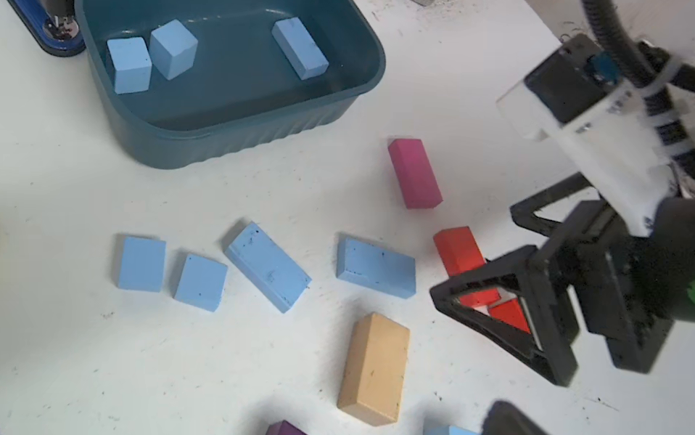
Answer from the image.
I need to know which is nearer the camera, the spot at (661, 17) or the spot at (493, 412). Answer: The spot at (493, 412)
From the camera, how far is the spot at (75, 73)? In centimetres, please. Answer: 35.9 centimeters
Check whether the distance from the camera to the spot at (497, 235) is below 21 centimeters. Return a boolean. Answer: False
The spot at (498, 432) is how far from the camera? In centimetres, please. Answer: 10.5 centimeters
please estimate depth for the spot at (218, 293)
In centimetres, please. Answer: 32.9 centimeters
What's the depth of the spot at (677, 118) in this frame? In centimetres, please. Answer: 26.0 centimeters
If I drew a straight line from the spot at (498, 432) to the spot at (75, 73), how long would it be? In centimetres, please. Answer: 38.6 centimeters
